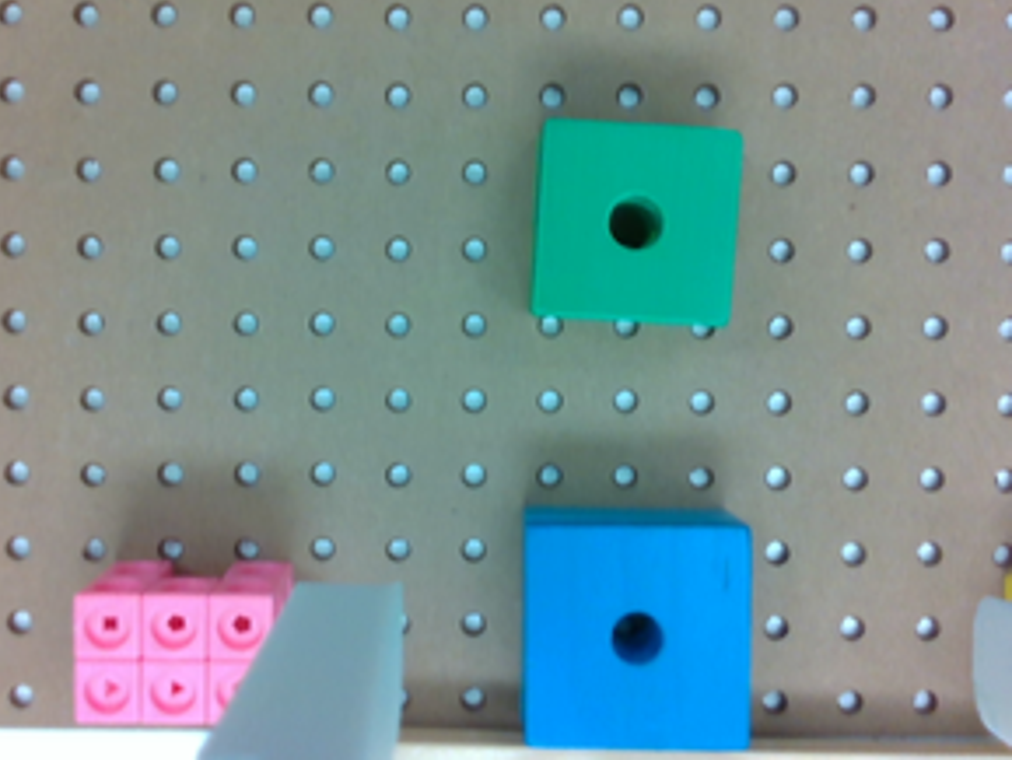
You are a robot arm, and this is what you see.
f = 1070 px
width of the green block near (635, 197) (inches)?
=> Around 2.4 inches across.
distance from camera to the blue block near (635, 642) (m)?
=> It's 0.349 metres away.
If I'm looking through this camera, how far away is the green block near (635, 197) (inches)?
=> It's roughly 12.9 inches from the lens.
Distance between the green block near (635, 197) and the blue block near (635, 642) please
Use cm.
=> Looks like 14.3 centimetres.
